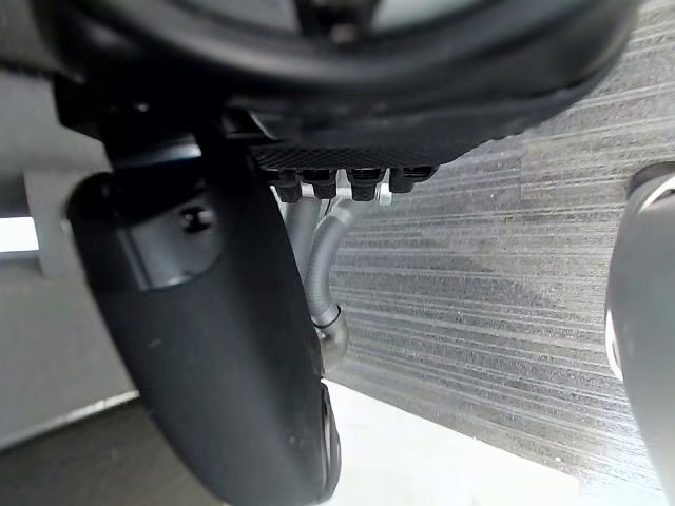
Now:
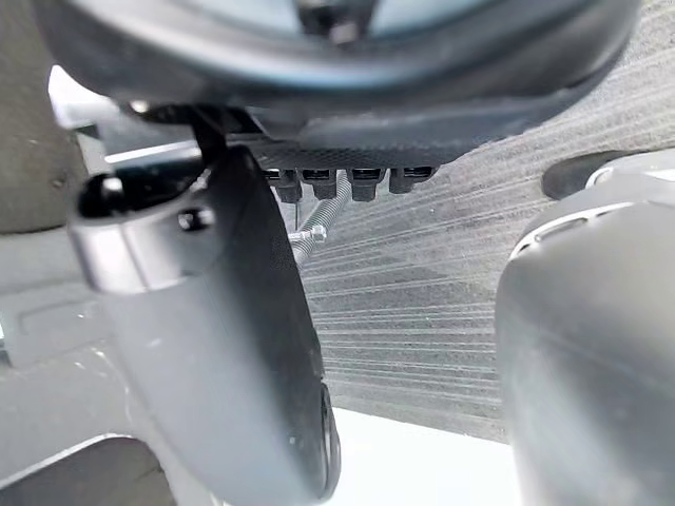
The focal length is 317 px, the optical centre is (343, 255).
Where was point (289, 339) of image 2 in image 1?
on the gripper
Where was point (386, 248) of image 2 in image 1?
[429, 230]
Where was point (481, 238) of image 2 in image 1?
[542, 236]
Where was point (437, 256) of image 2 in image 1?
[485, 248]
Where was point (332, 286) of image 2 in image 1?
[360, 261]
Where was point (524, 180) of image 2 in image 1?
[608, 179]
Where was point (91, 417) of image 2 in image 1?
hidden
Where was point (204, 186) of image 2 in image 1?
on the gripper
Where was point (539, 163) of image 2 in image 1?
[631, 162]
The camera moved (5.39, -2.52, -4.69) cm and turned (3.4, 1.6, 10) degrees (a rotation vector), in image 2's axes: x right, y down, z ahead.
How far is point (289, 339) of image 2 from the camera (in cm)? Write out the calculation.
In image 1: it moves with the camera, so can't triangulate
Depth ≈ 6.4 cm
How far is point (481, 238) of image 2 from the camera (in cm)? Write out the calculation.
In image 1: (542, 236)
Lens distortion: small
Without the rotation = (542, 236) rotated by (-3.4, -1.6, -10) degrees = (524, 222)
Disparity in x = 524 - 481 = 43 px
Pixels from centre = 524 - 343 = 181 px
Depth = (focal length · move right - pixels from centre · move ahead) / disparity = (317 · 5.39 - 181 · (-4.69)) / 43 = (1708.63 - (-848.89)) / 43 = 2557.52 / 43 = 59.5 cm
